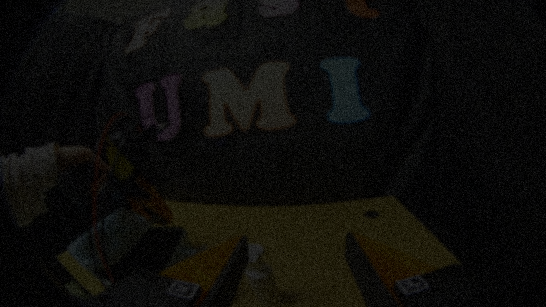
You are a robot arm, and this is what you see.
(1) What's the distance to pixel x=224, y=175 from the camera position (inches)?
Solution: 32.9 in
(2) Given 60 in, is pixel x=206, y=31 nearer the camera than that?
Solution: Yes
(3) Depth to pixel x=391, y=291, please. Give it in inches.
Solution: 2.2 in
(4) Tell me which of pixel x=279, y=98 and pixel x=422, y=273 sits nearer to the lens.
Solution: Pixel x=422, y=273
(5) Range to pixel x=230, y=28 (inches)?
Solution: 30.7 in
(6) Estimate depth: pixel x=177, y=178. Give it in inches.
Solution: 34.5 in
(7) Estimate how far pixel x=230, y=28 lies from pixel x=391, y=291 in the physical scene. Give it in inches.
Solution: 42.9 in
